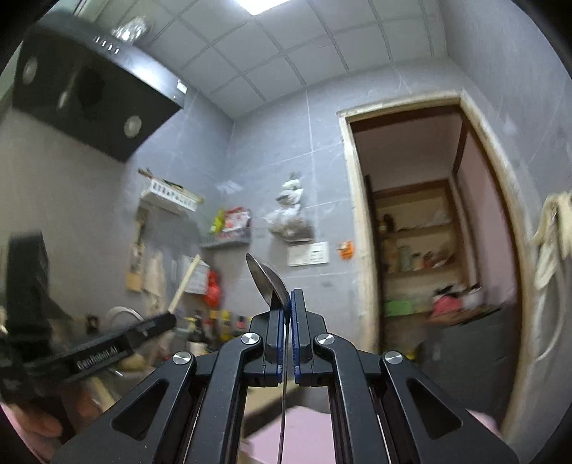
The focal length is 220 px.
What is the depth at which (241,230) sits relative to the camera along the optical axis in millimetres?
1011

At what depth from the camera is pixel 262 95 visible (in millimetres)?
1252

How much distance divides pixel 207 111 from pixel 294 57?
66.3 centimetres

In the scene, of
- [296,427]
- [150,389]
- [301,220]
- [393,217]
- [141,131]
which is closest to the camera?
[150,389]

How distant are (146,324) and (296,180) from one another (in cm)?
90.9

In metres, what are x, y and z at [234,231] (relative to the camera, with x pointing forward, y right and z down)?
(0.985, -0.225, -0.031)

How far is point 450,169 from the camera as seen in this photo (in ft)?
5.175

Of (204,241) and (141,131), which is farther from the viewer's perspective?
(204,241)

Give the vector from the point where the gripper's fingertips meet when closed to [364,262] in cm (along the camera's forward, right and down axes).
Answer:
(65.6, 30.0, 5.5)

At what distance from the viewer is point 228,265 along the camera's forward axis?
1.104 meters

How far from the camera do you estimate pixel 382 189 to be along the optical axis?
202.0cm

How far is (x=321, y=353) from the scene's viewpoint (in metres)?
0.073

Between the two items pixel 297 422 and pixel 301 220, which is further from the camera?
pixel 301 220

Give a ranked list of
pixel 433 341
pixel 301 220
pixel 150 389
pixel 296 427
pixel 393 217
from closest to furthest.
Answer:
pixel 150 389
pixel 296 427
pixel 301 220
pixel 433 341
pixel 393 217

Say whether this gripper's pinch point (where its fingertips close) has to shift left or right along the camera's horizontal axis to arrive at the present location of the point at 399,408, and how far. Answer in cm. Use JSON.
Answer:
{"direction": "right", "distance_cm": 3.2}

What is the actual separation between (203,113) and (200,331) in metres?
1.272

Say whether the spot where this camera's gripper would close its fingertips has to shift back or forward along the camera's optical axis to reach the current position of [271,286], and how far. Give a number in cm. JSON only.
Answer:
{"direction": "back", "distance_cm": 2.0}

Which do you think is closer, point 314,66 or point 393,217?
point 314,66

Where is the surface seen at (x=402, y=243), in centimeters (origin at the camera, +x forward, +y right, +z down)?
(191.9, 115.4, 4.8)

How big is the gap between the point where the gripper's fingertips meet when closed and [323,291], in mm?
730

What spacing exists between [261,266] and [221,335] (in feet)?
2.797

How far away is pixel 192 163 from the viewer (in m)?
1.095

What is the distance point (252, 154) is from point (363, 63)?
917 millimetres

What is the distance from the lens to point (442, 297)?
55.95 inches

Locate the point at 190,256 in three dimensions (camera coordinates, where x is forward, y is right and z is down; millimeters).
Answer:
(1017, -462, 90)

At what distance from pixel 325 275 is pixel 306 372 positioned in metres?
0.793

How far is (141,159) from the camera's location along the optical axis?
2.662 feet
